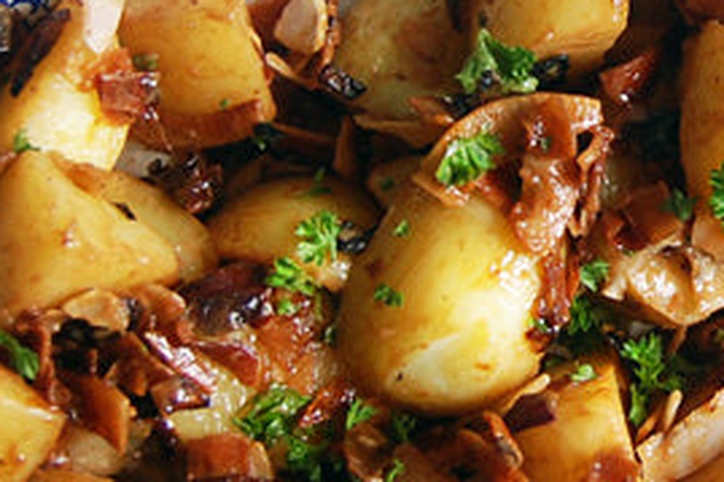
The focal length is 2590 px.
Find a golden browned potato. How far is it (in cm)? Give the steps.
Pixel: (442, 302)
Opposite edges: (437, 413), (456, 125)
Apparent size = √((456 - 437)² + (413 - 125)²) = 289 px
Actual size ≈ 4.7 cm
Depth = focal length × actual size / apparent size = 2590 × 4.7 / 289 = 42.1 cm
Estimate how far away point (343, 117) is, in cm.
45.4
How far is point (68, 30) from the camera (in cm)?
42.7
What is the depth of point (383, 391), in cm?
42.8
